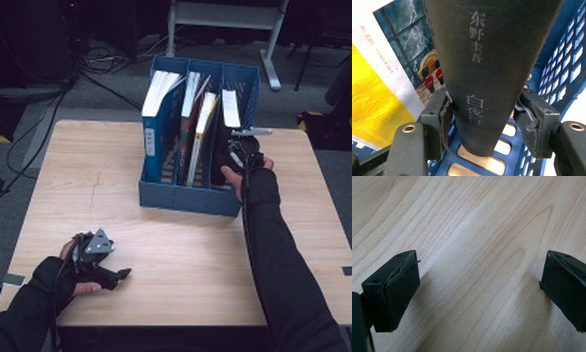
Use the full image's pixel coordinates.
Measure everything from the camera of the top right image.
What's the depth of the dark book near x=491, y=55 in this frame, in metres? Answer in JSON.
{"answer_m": 0.050}
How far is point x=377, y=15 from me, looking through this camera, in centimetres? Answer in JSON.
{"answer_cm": 8.0}
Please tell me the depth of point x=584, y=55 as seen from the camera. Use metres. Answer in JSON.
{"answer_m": 0.097}
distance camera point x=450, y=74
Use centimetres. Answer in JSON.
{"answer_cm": 6.6}
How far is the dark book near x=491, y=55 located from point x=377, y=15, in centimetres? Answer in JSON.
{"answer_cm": 6.6}
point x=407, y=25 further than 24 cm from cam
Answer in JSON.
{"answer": false}
